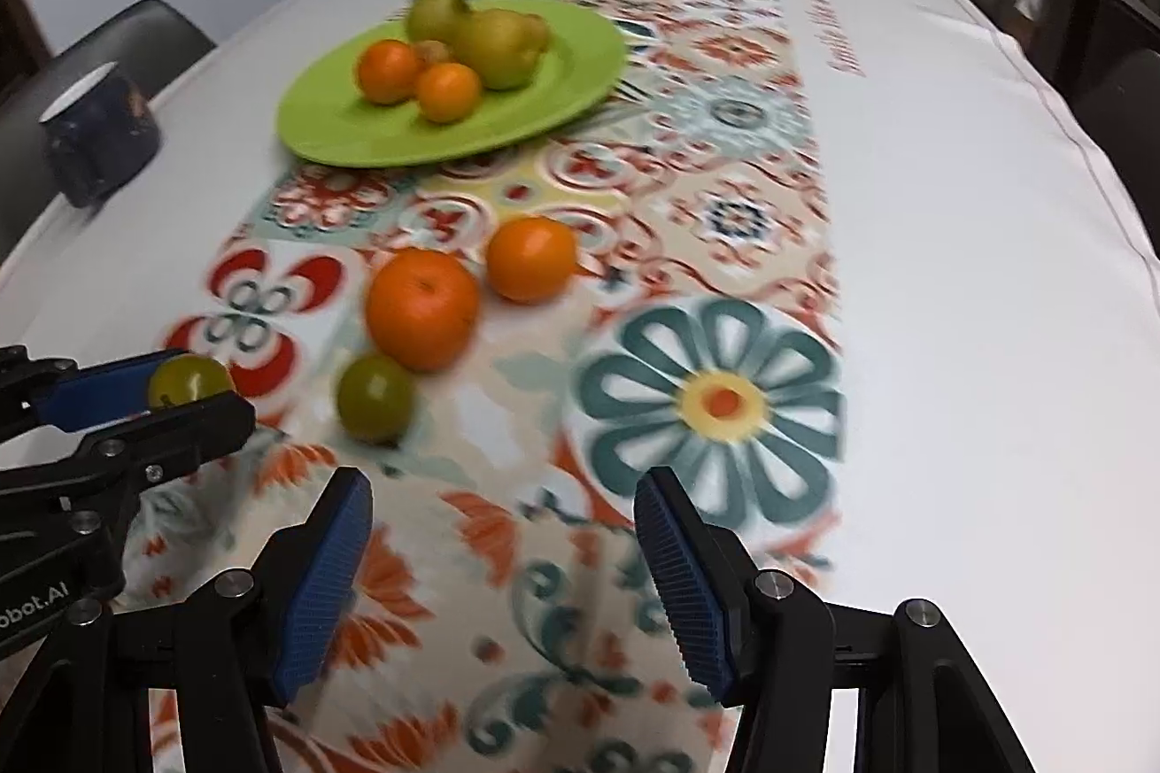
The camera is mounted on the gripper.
Does the smaller orange at (531,253) fail to be farther from the lens than the dark blue mug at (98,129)? -> yes
If a finger tracing straight across the picture must touch the dark blue mug before the smaller orange at (531,253), does it start from the right or left? -> left
If a printed copy of the photo were rotated by 180 degrees once, where would the dark blue mug be, left or right? -> right
Reading the picture as a north-up map, is the dark blue mug further south than the large orange at (423,301)? -> no
Zoomed in at the top of this image and scrolling down, which of the dark blue mug or the smaller orange at (531,253) comes into view first? -> the dark blue mug
If an editor dragged the two together until they overlapped, respecting occlusion by depth, which of the smaller orange at (531,253) or the dark blue mug would stay fully visible? -> the smaller orange
